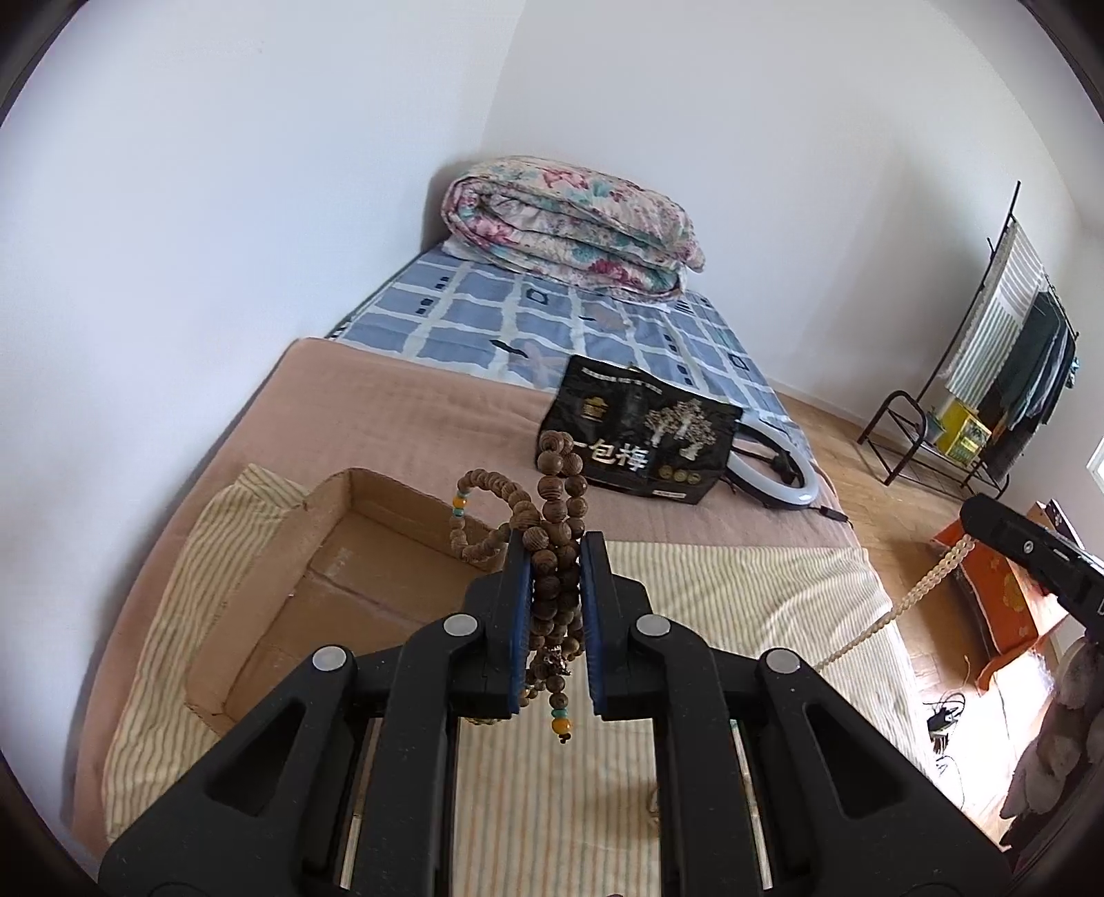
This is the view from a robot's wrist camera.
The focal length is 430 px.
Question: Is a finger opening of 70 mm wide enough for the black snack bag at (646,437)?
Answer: no

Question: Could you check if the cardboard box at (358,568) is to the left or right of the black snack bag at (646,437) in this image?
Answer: left

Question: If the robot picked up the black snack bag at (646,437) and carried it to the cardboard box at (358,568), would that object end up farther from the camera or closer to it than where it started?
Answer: closer

